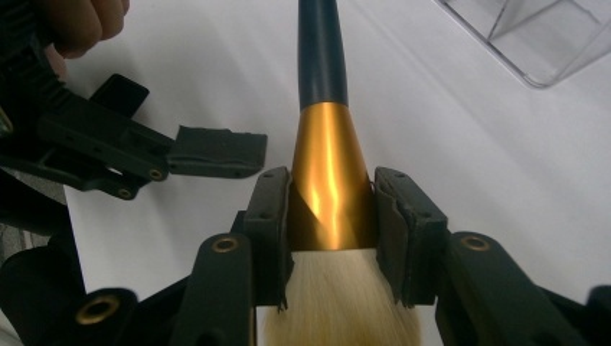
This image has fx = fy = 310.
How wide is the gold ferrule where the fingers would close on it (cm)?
2.2 cm
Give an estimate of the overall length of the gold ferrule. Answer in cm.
4.5 cm
